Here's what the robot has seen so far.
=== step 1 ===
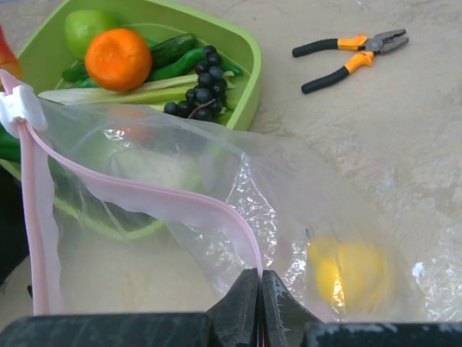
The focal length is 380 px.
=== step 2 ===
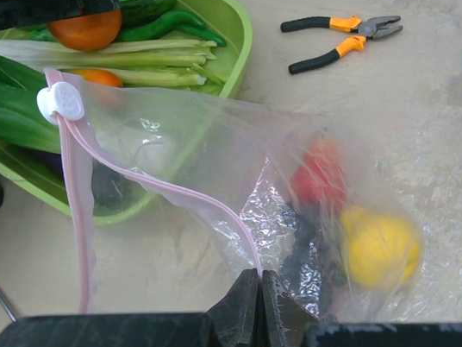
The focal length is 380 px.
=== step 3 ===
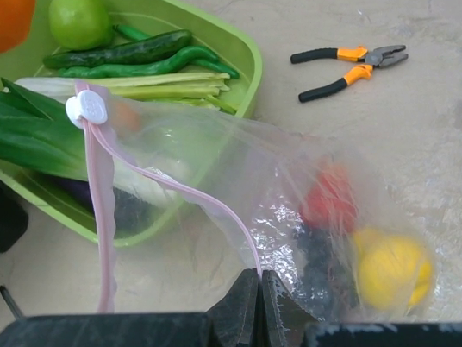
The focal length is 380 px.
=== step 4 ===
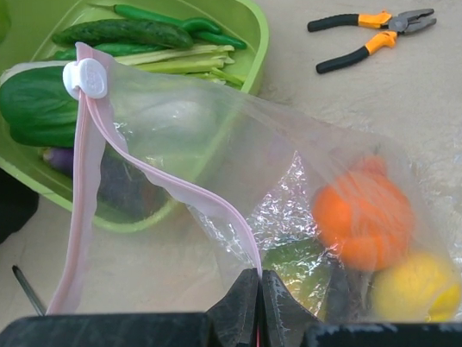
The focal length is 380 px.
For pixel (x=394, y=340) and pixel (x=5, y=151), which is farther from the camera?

Pixel (x=5, y=151) is further away.

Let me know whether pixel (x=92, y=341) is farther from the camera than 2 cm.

Yes.

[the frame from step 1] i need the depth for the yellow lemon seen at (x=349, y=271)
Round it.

I'd say 34 cm.

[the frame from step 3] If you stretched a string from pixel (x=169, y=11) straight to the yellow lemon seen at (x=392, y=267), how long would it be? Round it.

approx 40 cm

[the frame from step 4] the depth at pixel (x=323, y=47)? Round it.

Maybe 44 cm.

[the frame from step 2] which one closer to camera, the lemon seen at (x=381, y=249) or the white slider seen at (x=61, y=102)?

The white slider is closer to the camera.

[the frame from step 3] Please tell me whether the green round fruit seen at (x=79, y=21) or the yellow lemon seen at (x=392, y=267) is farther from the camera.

My answer is the green round fruit.

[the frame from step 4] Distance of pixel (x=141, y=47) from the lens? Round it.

Somewhere near 49 cm.

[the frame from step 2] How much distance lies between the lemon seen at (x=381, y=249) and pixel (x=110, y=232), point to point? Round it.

~30 cm

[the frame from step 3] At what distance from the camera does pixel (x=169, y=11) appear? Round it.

48 cm from the camera.

